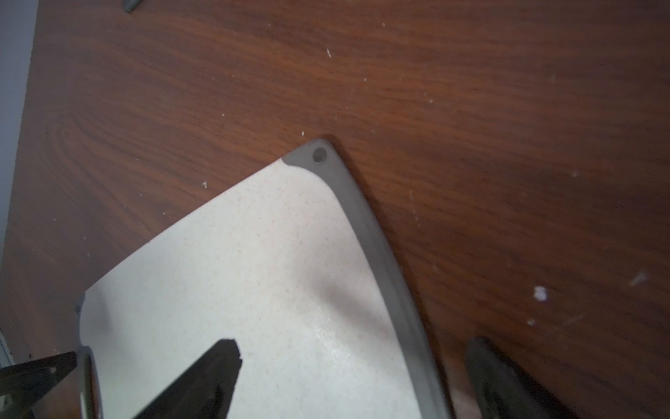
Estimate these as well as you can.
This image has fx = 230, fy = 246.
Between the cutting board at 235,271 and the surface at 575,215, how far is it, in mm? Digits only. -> 173
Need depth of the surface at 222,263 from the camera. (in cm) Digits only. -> 15.9
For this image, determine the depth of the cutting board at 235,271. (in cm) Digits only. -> 15.4
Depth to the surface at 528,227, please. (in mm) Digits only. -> 92
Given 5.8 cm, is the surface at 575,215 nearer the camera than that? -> no
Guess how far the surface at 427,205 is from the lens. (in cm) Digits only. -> 10.7
